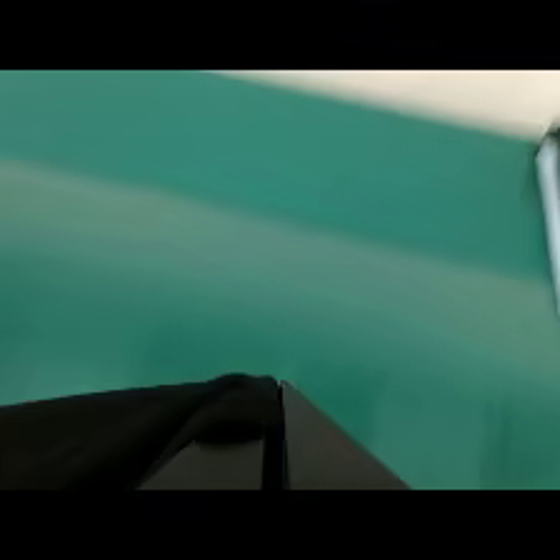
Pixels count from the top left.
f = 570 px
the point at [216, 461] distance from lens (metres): 0.113
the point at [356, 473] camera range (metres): 0.106
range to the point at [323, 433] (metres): 0.125
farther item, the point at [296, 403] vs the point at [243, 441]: point at [296, 403]
